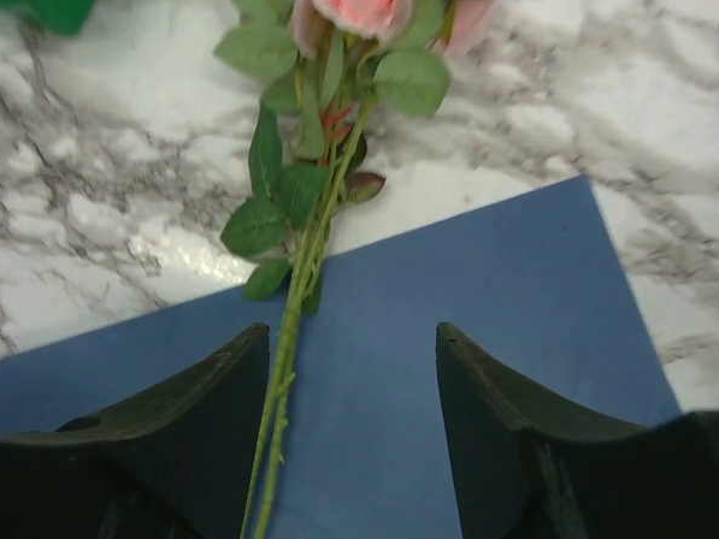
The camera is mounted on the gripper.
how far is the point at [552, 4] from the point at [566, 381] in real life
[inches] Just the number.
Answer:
9.1
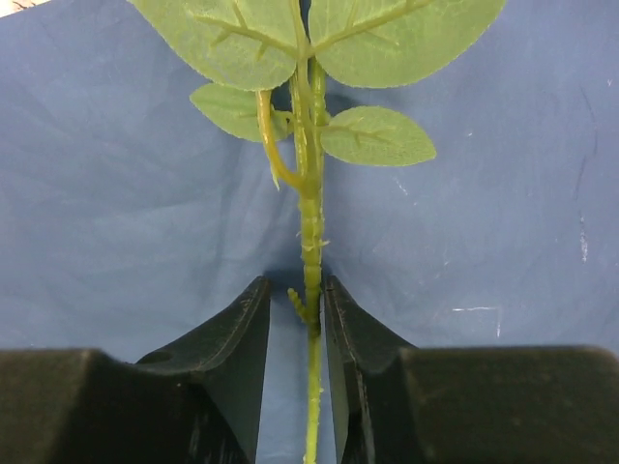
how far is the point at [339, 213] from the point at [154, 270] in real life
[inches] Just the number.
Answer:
3.0
